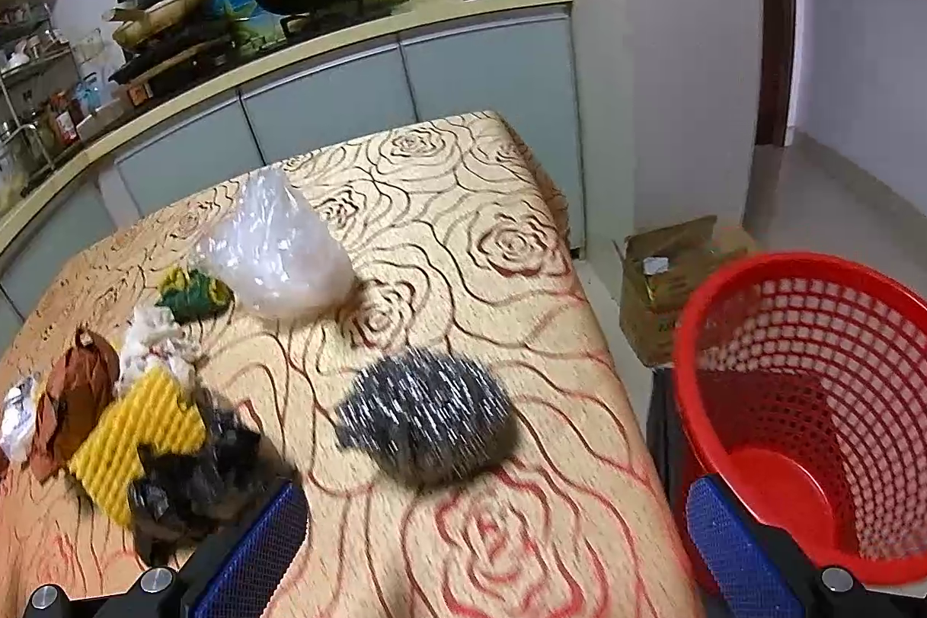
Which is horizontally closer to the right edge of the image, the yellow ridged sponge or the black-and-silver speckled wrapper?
The black-and-silver speckled wrapper
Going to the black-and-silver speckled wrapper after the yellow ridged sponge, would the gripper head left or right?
Right
